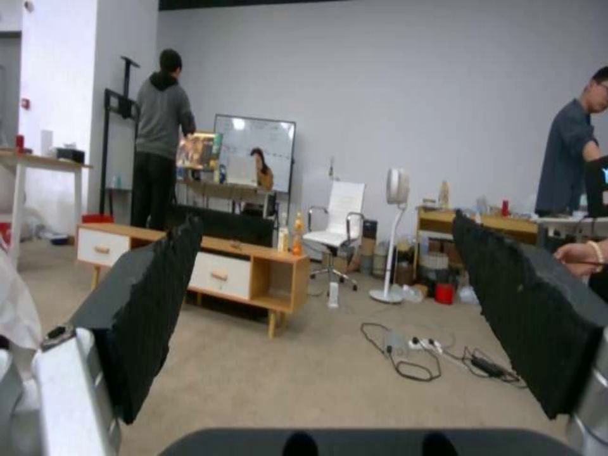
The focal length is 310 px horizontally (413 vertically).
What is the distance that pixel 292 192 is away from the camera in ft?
17.098

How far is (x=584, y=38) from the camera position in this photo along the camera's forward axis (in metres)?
3.998

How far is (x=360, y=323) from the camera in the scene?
2.367 metres

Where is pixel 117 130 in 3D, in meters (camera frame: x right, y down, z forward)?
(-2.604, -1.002, 4.245)

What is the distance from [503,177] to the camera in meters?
4.245

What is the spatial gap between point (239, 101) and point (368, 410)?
4.889 meters

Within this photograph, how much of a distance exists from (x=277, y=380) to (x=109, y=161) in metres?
3.838

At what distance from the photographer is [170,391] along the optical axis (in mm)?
1272

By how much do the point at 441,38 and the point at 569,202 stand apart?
290.1cm

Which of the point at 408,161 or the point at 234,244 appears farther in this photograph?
the point at 408,161

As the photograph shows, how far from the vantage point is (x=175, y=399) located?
1224mm

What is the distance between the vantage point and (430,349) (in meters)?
2.007

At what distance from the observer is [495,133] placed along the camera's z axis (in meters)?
4.279

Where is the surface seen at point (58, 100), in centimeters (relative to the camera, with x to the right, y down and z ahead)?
(-323.0, -123.6, 400.6)

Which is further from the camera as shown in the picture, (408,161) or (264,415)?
(408,161)

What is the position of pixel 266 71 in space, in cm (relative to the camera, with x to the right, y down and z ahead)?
(-66.1, -198.2, 526.3)

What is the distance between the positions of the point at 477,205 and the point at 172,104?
3.582 meters

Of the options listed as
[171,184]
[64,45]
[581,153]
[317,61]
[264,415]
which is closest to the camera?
[264,415]

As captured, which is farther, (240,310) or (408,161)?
(408,161)

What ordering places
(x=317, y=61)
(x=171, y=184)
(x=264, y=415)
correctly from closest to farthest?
(x=264, y=415), (x=171, y=184), (x=317, y=61)

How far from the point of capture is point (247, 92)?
211.75 inches

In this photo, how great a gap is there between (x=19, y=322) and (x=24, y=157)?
2442 millimetres

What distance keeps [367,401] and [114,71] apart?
453.2 cm
